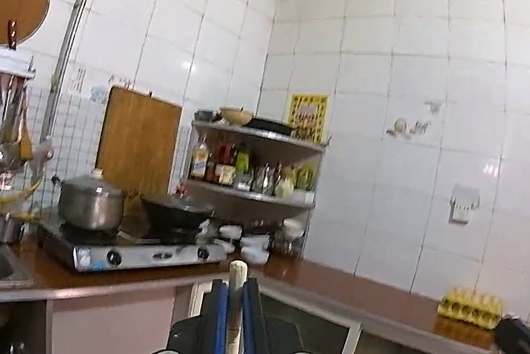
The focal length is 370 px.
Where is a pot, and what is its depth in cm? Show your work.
Position in the image: (90, 204)
Opposite edges: (86, 175), (96, 230)
Apparent size = sqrt((96 - 86)^2 + (230 - 175)^2) = 56 px
Real size: about 19.3 cm
Distance from the camera = focal length * real size / apparent size = 370 * 19.3 / 56 = 127.5 cm
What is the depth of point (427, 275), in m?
1.620
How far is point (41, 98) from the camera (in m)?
1.297
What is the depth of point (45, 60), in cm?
127.4
